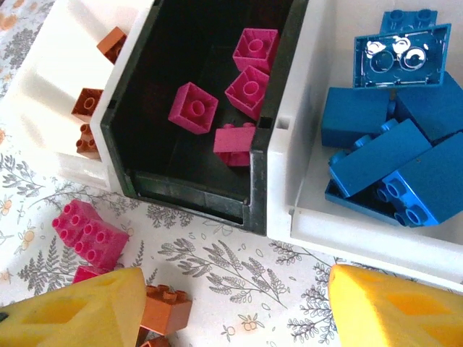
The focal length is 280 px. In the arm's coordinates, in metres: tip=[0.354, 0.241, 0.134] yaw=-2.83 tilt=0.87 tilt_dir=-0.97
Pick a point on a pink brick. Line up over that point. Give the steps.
Pink brick: pixel (193, 108)
Where the gripper would land: (290, 283)
Gap right in the image ~ -0.065 m
Gap up in the image ~ 0.138 m
Image right, in the arm's axes = (cos(yaw), sin(yaw)) = (cos(-2.83), sin(-2.83)) = (-0.952, -0.307)
Image up, in the arm's axes = (-sin(yaw), cos(yaw)) = (0.307, -0.952)
Move = gap right * image right + gap up * image up = -0.065 * (-0.952, -0.307) + 0.138 * (0.307, -0.952) = (0.104, -0.111) m
Target = tip + move = (0.354, 0.241) + (0.104, -0.111) = (0.458, 0.130) m
Length of the move = sqrt(0.104**2 + (-0.111)**2) = 0.152 m
Lined up to begin with (within 0.02 m)? 0.152 >= 0.02, so no
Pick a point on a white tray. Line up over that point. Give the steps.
White tray: pixel (301, 218)
Where the gripper would land: (290, 283)
Gap right in the image ~ 0.016 m
Gap up in the image ~ 0.035 m
Image right, in the arm's axes = (cos(yaw), sin(yaw)) = (cos(-2.83), sin(-2.83)) = (-0.952, -0.307)
Image up, in the arm's axes = (-sin(yaw), cos(yaw)) = (0.307, -0.952)
Move = gap right * image right + gap up * image up = 0.016 * (-0.952, -0.307) + 0.035 * (0.307, -0.952) = (-0.004, -0.038) m
Target = tip + move = (0.354, 0.241) + (-0.004, -0.038) = (0.350, 0.203) m
Length of the move = sqrt((-0.004)**2 + (-0.038)**2) = 0.038 m
Lined up to begin with (within 0.02 m)? 0.038 >= 0.02, so no
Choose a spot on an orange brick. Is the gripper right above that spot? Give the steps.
Orange brick: pixel (110, 46)
Where the gripper would land: (290, 283)
Gap right in the image ~ -0.158 m
Gap up in the image ~ 0.231 m
Image right, in the arm's axes = (cos(yaw), sin(yaw)) = (cos(-2.83), sin(-2.83)) = (-0.952, -0.307)
Image up, in the arm's axes = (-sin(yaw), cos(yaw)) = (0.307, -0.952)
Move = gap right * image right + gap up * image up = -0.158 * (-0.952, -0.307) + 0.231 * (0.307, -0.952) = (0.221, -0.171) m
Target = tip + move = (0.354, 0.241) + (0.221, -0.171) = (0.575, 0.070) m
Length of the move = sqrt(0.221**2 + (-0.171)**2) = 0.279 m
Lined up (within 0.02 m)? 0.279 >= 0.02, so no
